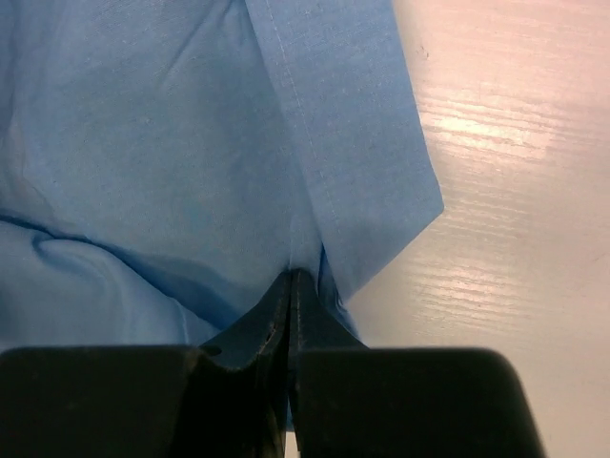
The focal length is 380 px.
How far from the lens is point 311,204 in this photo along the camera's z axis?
0.13 meters

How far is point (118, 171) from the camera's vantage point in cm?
13.9

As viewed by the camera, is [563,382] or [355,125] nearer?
[355,125]

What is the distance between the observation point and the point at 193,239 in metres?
0.14

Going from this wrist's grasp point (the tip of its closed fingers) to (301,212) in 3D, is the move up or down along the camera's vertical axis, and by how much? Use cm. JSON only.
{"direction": "up", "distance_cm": 2.6}

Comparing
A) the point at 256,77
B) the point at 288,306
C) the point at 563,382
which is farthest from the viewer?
the point at 563,382

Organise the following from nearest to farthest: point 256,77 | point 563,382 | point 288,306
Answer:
point 288,306, point 256,77, point 563,382

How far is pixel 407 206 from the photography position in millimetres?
128

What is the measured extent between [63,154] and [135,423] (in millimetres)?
139

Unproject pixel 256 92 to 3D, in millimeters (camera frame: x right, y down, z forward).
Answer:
(-17, -47, 127)

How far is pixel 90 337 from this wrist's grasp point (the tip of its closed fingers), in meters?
0.09

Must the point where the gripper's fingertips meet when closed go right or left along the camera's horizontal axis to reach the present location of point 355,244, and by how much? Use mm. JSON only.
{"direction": "right", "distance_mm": 22}

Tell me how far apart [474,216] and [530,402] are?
0.08 m

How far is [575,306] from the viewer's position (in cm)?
13.7

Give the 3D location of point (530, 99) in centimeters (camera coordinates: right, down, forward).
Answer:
(7.4, -4.4, 12.3)

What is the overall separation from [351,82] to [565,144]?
75 millimetres

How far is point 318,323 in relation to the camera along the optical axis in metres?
0.09

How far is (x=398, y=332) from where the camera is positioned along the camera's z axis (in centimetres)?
14.9

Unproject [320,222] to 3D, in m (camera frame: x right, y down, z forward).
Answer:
(0.005, -0.003, 0.131)

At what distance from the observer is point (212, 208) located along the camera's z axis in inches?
5.46

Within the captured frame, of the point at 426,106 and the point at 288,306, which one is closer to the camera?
the point at 288,306

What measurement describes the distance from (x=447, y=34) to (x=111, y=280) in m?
0.15

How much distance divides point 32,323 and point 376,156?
0.520 ft

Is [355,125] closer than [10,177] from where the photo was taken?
Yes

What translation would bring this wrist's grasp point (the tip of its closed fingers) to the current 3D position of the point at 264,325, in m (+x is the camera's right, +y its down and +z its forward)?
(-0.005, 0.003, -0.059)

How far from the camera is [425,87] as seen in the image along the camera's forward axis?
4.98 inches

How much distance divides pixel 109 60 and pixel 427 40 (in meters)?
0.11
